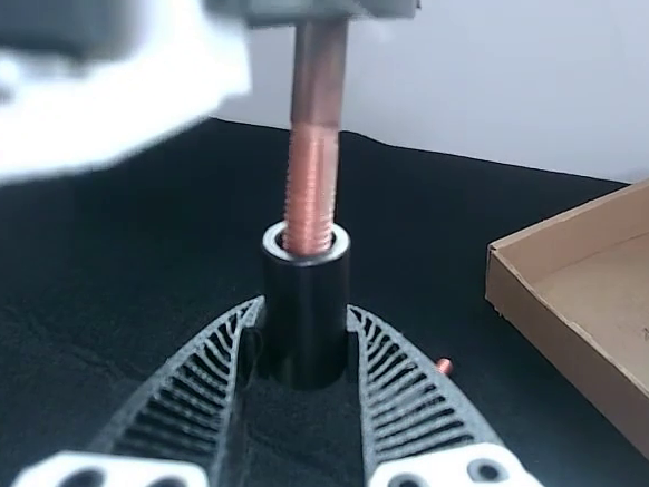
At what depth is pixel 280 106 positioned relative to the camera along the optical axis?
52.6 centimetres

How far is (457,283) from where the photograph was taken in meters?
0.352

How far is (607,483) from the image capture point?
236 millimetres

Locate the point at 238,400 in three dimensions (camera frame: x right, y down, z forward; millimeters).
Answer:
(-17, 30, 99)

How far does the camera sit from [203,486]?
72 millimetres

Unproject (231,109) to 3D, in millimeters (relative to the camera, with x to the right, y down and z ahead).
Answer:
(-105, -150, 564)

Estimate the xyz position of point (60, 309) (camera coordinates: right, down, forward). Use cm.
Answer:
(-20.1, 5.0, 38.6)

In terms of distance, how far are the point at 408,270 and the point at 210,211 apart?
190 mm

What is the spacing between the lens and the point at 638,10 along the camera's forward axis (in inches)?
12.85

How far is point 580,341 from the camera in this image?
0.255m

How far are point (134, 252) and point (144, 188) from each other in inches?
3.72

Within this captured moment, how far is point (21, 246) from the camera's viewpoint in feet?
1.504

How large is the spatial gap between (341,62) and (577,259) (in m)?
0.284

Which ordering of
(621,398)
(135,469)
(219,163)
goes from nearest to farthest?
(135,469) < (621,398) < (219,163)

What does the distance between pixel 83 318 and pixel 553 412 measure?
31.7 centimetres

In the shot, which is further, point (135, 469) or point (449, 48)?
point (449, 48)

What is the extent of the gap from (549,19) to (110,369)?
0.383 meters

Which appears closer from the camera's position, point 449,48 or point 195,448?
point 195,448

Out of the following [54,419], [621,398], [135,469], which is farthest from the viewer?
[54,419]

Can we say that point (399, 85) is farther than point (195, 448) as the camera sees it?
Yes

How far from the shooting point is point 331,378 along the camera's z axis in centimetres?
12.3

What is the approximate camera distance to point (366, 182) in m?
0.468
